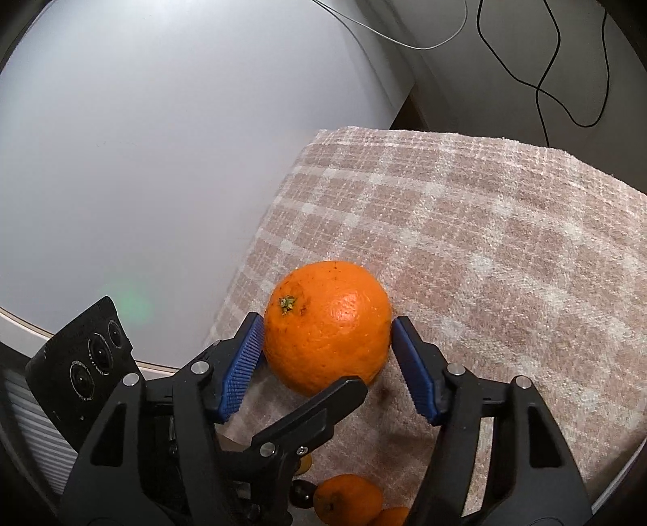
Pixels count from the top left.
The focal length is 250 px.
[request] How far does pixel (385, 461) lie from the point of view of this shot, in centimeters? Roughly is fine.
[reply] 10 cm
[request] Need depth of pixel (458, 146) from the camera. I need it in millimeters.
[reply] 147 mm
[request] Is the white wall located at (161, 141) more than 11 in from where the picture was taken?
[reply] No
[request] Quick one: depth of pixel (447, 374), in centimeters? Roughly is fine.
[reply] 7 cm
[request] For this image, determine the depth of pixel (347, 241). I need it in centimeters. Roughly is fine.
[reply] 18 cm
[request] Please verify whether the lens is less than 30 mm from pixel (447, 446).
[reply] No
